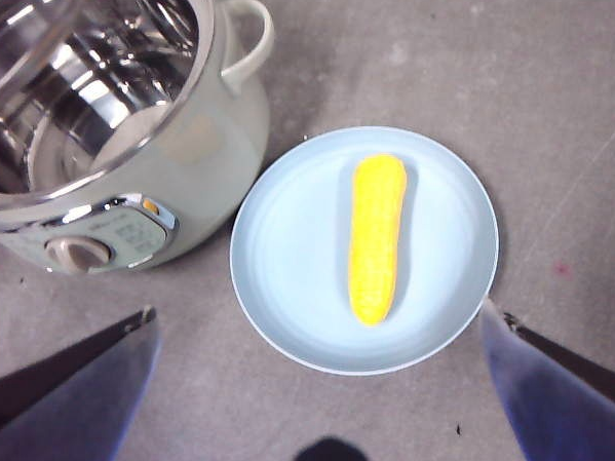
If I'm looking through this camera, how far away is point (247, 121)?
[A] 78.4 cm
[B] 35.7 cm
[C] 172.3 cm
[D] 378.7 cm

[B]

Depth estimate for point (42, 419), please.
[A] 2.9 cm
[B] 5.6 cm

[B]

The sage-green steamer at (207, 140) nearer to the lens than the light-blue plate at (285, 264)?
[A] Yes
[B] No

[A]

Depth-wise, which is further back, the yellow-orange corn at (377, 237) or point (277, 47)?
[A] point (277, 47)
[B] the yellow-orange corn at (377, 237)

[A]

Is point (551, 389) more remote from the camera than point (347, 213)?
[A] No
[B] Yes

[A]

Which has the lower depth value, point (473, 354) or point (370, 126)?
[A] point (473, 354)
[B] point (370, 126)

[A]

